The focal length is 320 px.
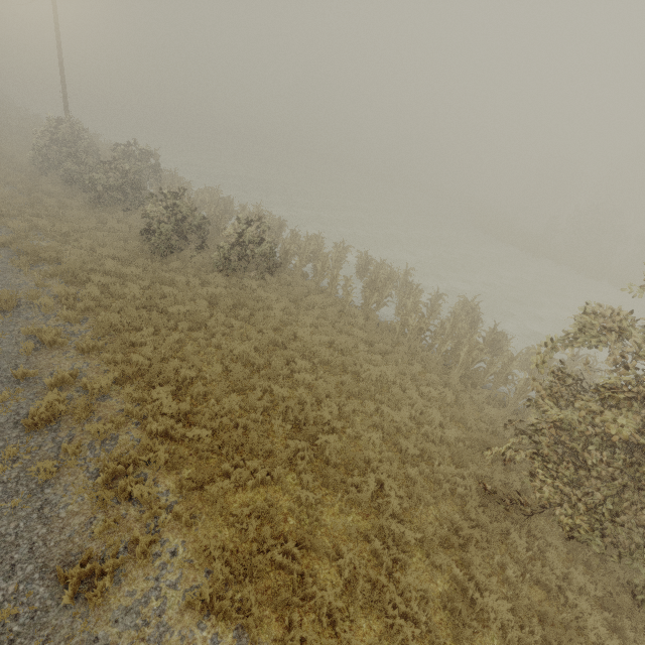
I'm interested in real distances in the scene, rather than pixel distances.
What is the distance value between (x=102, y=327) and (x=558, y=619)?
1274 cm

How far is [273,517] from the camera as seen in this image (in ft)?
20.6

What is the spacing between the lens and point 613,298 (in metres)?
28.5

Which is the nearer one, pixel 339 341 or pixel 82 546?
pixel 82 546

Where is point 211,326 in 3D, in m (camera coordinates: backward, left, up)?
(-10.95, 3.78, -0.12)

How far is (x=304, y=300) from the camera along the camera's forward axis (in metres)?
14.0

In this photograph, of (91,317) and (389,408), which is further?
(91,317)

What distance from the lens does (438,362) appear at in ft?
40.3

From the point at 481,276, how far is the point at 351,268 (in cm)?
1185

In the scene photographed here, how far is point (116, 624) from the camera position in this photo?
4574mm

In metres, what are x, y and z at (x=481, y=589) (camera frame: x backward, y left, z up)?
(-6.00, -2.95, -4.96)

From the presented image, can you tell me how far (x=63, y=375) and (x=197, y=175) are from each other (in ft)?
102

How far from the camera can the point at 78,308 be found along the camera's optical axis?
10102 millimetres

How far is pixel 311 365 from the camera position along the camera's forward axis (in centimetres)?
1039

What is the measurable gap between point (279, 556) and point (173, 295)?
9230 mm

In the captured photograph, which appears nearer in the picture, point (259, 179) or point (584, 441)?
point (584, 441)

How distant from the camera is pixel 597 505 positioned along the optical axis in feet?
18.0

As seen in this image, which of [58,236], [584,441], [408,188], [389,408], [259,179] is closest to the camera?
[584,441]

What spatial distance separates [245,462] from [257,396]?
1826 millimetres

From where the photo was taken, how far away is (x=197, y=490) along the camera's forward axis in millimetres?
6500

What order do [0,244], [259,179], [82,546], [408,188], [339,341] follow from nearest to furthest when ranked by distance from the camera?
1. [82,546]
2. [339,341]
3. [0,244]
4. [259,179]
5. [408,188]

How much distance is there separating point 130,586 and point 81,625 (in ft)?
2.14

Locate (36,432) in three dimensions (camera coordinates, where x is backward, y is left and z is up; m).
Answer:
(-6.65, 5.89, -2.28)
